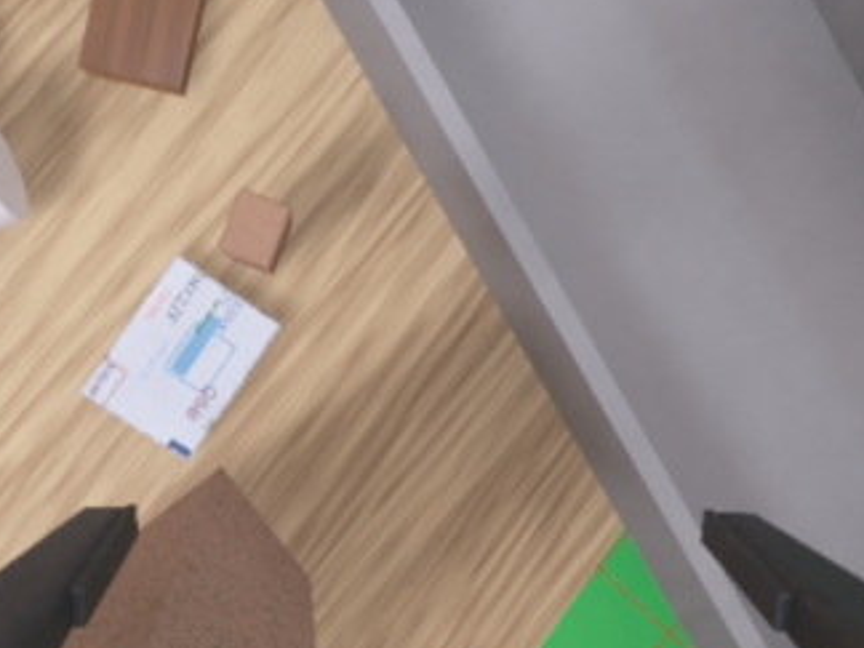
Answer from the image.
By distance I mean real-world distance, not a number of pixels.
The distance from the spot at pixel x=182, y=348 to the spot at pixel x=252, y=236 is 6.6 cm.
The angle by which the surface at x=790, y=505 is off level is 0°.
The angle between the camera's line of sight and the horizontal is 79°.
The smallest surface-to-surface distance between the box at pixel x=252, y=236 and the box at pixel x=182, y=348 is 0.9 cm.
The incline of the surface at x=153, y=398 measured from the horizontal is 0°.
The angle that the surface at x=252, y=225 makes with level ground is 0°.
